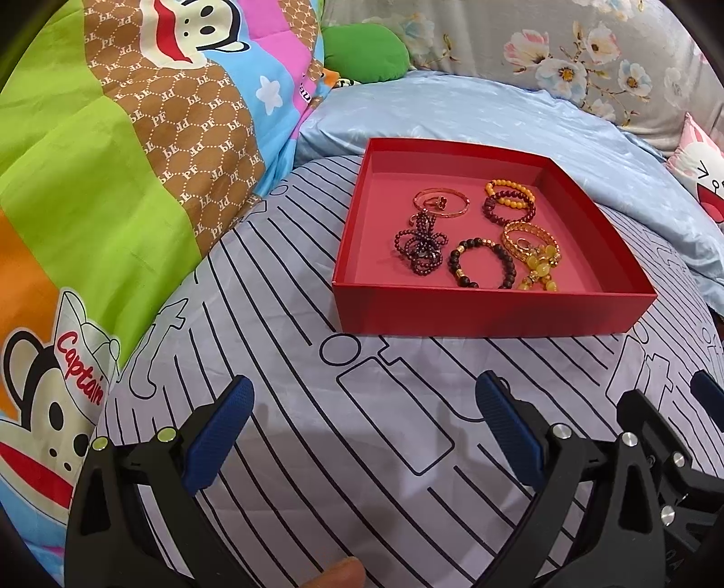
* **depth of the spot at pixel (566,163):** 0.304 m.
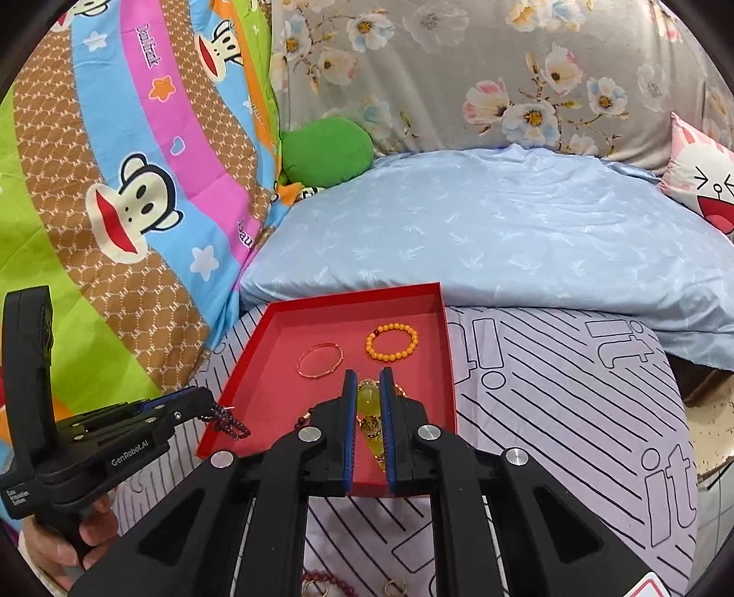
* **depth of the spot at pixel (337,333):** 0.383 m.
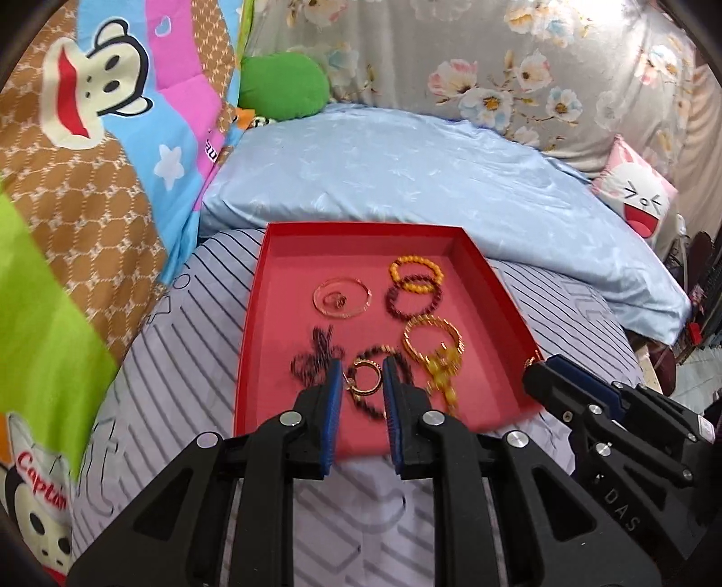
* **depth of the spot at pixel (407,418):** 0.079 m.
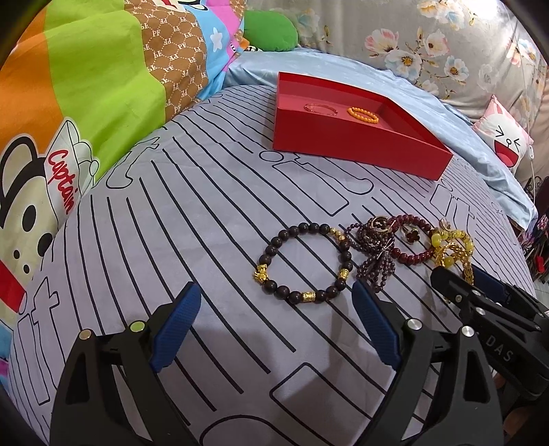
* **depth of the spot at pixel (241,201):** 0.166 m.
